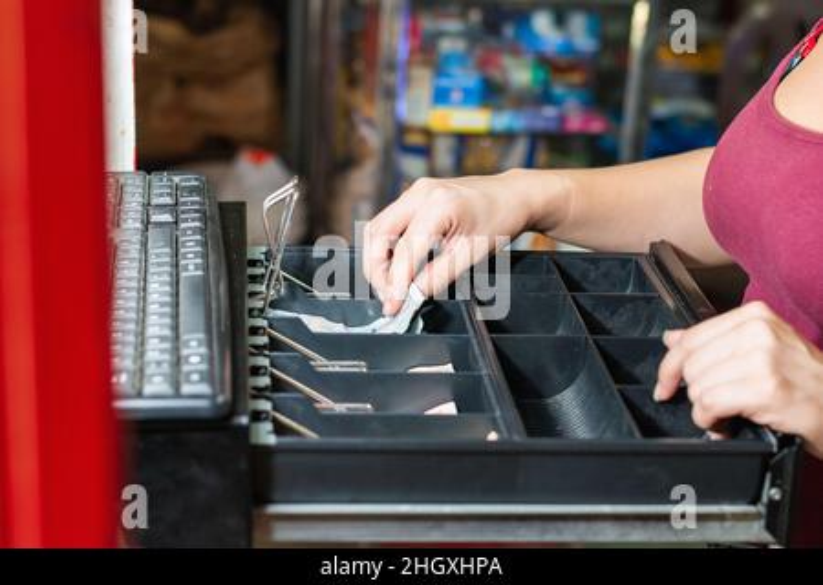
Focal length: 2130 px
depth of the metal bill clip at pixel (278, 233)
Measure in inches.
66.2
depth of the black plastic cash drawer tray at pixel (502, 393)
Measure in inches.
59.1
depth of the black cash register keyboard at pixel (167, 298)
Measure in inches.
58.6
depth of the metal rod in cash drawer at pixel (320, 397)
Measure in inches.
60.6
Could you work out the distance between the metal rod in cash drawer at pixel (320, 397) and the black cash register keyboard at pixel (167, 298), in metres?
0.137
